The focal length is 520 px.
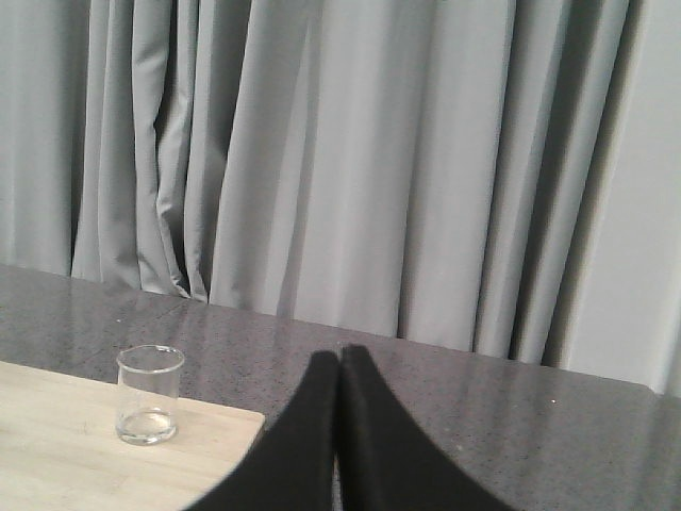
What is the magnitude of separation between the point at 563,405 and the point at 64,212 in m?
0.771

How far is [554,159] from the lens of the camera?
72.7 centimetres

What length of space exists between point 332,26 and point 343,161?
195mm

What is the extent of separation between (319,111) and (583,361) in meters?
0.527

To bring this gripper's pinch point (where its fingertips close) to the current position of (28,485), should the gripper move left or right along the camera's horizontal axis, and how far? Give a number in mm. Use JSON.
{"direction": "left", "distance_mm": 202}

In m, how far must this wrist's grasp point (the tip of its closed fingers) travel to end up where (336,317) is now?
0.678

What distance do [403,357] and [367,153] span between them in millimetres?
285

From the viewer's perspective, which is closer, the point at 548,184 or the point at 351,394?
the point at 351,394

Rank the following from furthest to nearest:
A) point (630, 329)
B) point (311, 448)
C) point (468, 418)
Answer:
point (630, 329)
point (468, 418)
point (311, 448)

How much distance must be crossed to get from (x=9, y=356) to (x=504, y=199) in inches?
24.70

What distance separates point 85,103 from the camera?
2.728ft

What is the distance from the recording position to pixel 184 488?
1.161 ft

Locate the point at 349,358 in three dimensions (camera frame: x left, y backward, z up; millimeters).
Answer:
(-1, -109, -24)

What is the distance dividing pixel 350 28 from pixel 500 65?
0.218 m

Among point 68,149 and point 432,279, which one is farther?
point 68,149

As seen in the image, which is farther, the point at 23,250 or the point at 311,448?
the point at 23,250

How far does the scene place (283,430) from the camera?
8.1 centimetres

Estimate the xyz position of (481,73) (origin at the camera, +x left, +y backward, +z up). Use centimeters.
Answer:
(-18.4, -70.4, 22.9)

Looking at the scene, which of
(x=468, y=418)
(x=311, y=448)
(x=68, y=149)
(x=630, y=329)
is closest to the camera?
(x=311, y=448)

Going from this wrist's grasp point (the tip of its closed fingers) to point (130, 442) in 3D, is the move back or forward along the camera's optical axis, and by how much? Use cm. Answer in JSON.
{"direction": "forward", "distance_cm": 28.0}

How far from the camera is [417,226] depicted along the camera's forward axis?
2.527 ft

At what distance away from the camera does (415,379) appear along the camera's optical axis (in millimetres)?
636

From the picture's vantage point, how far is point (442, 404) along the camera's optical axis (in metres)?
0.580

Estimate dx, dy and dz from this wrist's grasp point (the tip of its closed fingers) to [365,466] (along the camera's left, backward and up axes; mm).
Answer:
(-2, 45, 1)

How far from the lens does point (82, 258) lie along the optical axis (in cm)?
83.0

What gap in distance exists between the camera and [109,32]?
748 mm

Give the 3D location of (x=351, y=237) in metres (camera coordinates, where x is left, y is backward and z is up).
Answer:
(-0.011, -0.759, 0.009)
